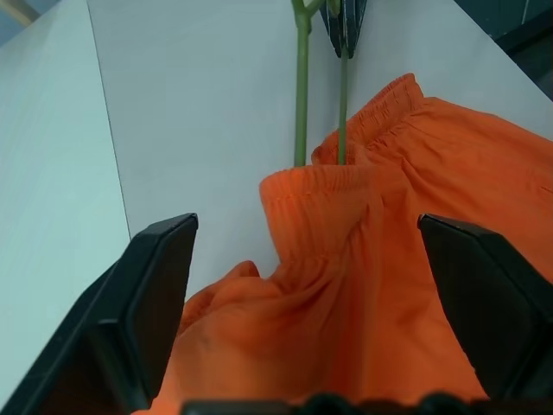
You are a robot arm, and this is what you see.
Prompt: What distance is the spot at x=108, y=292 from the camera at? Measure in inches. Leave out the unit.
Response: 2.5

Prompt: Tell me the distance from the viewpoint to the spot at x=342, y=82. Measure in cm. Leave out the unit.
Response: 29.4

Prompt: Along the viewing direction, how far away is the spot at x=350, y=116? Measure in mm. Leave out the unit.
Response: 285

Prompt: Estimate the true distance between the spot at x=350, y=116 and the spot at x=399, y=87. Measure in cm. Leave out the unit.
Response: 4.4

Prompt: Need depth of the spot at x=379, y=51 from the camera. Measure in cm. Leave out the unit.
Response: 29.1

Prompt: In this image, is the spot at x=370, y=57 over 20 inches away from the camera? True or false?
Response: false

